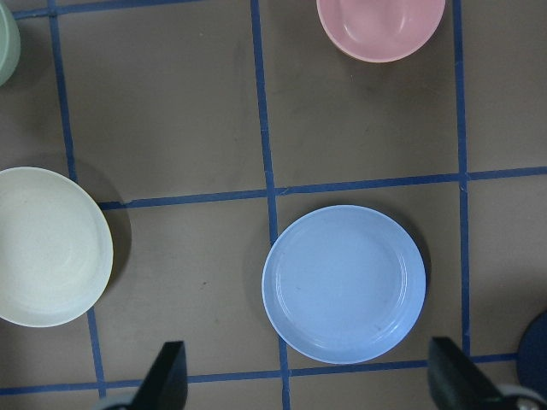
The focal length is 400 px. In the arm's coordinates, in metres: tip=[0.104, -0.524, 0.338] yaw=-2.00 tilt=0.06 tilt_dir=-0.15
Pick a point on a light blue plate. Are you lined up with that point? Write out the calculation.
Light blue plate: at (344, 275)
Going straight down, the gripper lands at: (291, 238)
Error right in the image: about 0.065 m
Error up in the image: about -0.049 m
Image right, in the arm's axes = (cos(yaw), sin(yaw)) = (cos(-2.00), sin(-2.00)) = (-0.416, -0.909)
Image up, in the arm's axes = (-sin(yaw), cos(yaw)) = (0.909, -0.416)
Move = error right * image right + error up * image up = 0.065 * (-0.416, -0.909) + (-0.049) * (0.909, -0.416) = (-0.072, -0.039) m
New position = tip + move = (0.104, -0.524) + (-0.072, -0.039) = (0.032, -0.563) m
Length of the move = sqrt((-0.072)^2 + (-0.039)^2) = 0.082 m
Lined up (within 0.02 m)? 0.082 >= 0.02, so no
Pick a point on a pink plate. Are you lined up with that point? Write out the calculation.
Pink plate: at (373, 30)
Going straight down, the gripper lands at: (291, 238)
Error right in the image: about 0.100 m
Error up in the image: about 0.241 m
Image right, in the arm's axes = (cos(yaw), sin(yaw)) = (cos(-2.00), sin(-2.00)) = (-0.416, -0.909)
Image up, in the arm's axes = (-sin(yaw), cos(yaw)) = (0.909, -0.416)
Move = error right * image right + error up * image up = 0.100 * (-0.416, -0.909) + 0.241 * (0.909, -0.416) = (0.177, -0.191) m
New position = tip + move = (0.104, -0.524) + (0.177, -0.191) = (0.281, -0.715) m
Length of the move = sqrt(0.177^2 + (-0.191)^2) = 0.260 m
Lined up (within 0.02 m)? 0.260 >= 0.02, so no
